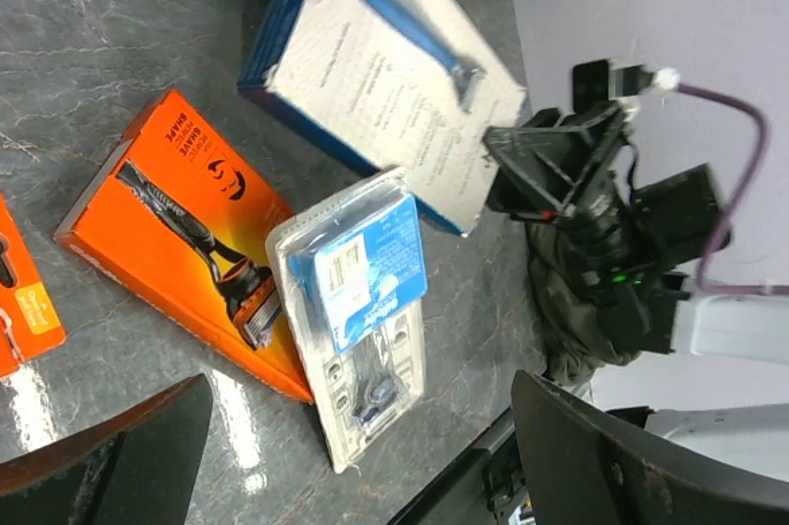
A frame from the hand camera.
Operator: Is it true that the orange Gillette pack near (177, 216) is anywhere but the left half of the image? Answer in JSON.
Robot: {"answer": "no"}
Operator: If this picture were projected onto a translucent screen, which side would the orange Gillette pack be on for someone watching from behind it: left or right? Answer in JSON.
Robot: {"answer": "right"}
